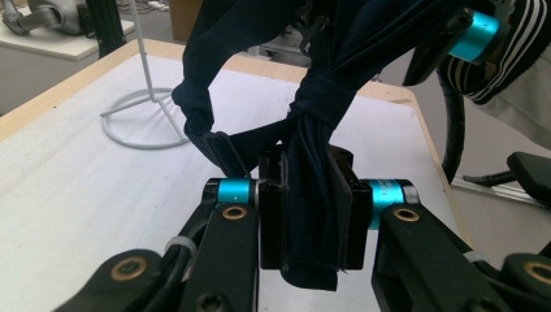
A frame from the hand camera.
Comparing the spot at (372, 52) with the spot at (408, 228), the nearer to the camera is the spot at (408, 228).
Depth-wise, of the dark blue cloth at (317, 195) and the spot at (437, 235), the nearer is the spot at (437, 235).
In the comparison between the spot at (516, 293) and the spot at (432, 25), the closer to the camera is the spot at (516, 293).
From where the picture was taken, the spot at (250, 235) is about six centimetres away.
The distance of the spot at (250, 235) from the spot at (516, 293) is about five centimetres.
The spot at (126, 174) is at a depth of thirty centimetres.
